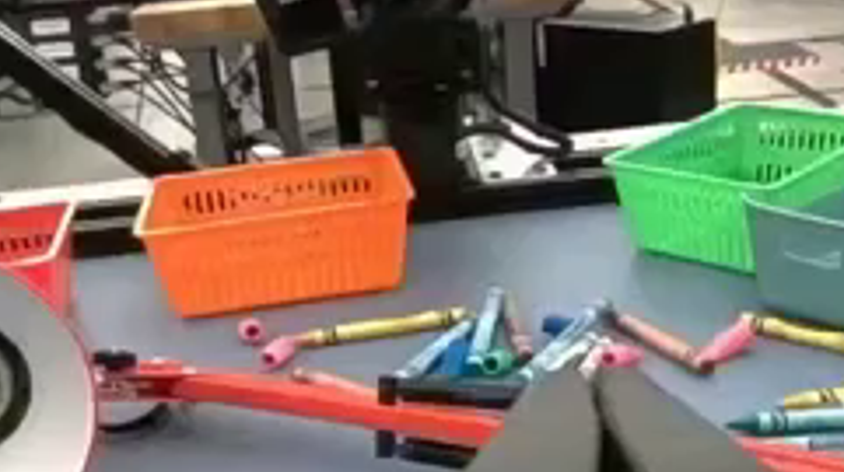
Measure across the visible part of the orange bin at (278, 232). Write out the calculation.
True size ≈ 13.9 cm
Opposite edges: (147, 251), (404, 215)
Size in pixels = √((404 - 147)² + (251 - 215)²) = 260 px
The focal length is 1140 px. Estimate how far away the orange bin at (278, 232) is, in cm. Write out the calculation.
Depth = focal length × true size / size in pixels = 1140 × 13.9 / 260 = 60.9 cm
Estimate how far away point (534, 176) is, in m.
0.774
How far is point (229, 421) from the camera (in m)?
0.503
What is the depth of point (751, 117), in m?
0.742
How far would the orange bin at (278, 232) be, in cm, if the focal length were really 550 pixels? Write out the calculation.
Depth = focal length × true size / size in pixels = 550 × 13.9 / 260 = 29.4 cm
